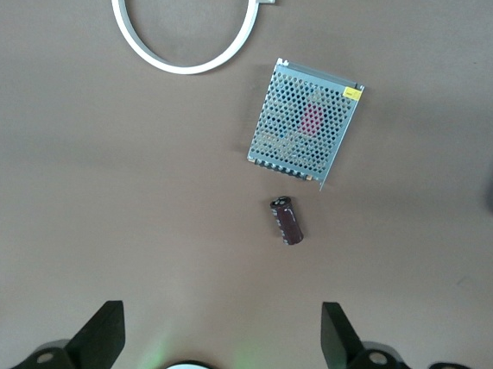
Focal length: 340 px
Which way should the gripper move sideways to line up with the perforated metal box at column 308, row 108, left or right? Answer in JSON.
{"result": "right"}

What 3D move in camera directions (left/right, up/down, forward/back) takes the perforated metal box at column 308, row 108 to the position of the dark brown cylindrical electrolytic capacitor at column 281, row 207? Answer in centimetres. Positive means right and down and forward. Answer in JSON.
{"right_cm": -2.4, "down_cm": 11.6, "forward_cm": 6.1}

